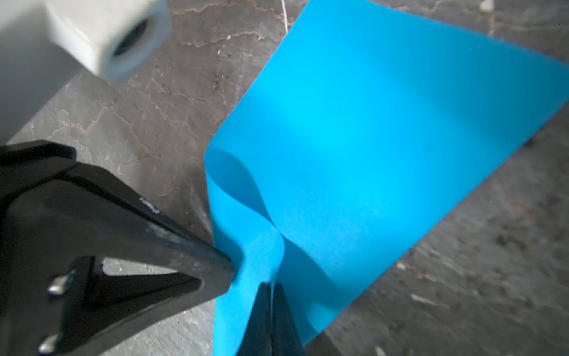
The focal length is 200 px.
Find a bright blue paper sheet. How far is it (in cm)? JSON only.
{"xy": [390, 105], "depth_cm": 8.0}
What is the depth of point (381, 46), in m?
0.082
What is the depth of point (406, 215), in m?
0.076
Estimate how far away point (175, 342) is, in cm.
12.4
